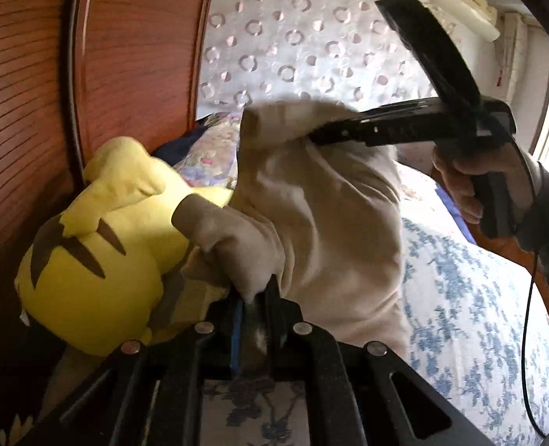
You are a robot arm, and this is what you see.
Camera distance of the surface at x=211, y=149?
(1) 0.170 m
(2) 0.472 m
(3) 0.284 m
(4) 0.785 m
(4) 0.785 m
What's the depth of the surface at x=439, y=300 in this frame?
(1) 0.372 m
(2) 0.202 m
(2) 0.202 m
From where this photo was taken, how far away is the surface at x=428, y=207?
(1) 0.975 m
(2) 0.485 m
(1) 0.975 m
Which is closer to the camera if you compare the surface at x=209, y=238 and the yellow plush toy at x=99, y=258?
(1) the yellow plush toy at x=99, y=258
(2) the surface at x=209, y=238
(2) the surface at x=209, y=238
